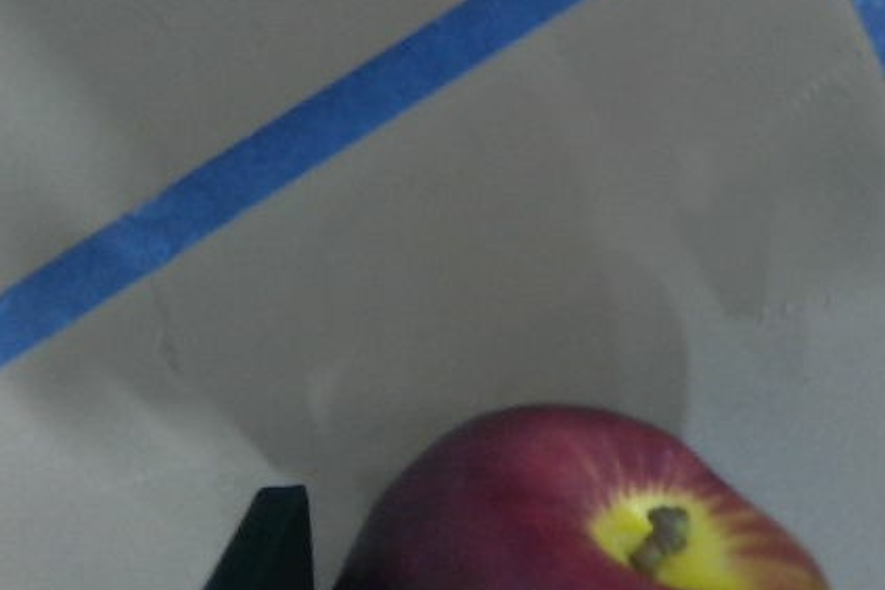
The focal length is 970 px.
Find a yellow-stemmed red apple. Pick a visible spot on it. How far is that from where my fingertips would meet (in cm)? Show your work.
Where the fingertips would meet: at (599, 504), depth ≈ 16.0 cm
Yellow-stemmed red apple: at (553, 530), depth ≈ 15.2 cm
Forward = object depth - fingertip depth = 15.2 - 16.0 = -0.8 cm
Right of the fingertips ≈ -0.8 cm
Down from the fingertips ≈ 0.1 cm
Distance = √(forward² + right² + down²) = √((-0.8)² + (-0.8)² + 0.1²) = 1.1 cm
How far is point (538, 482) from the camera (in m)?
0.160
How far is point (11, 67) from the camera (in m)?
0.142
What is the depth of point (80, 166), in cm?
14.7
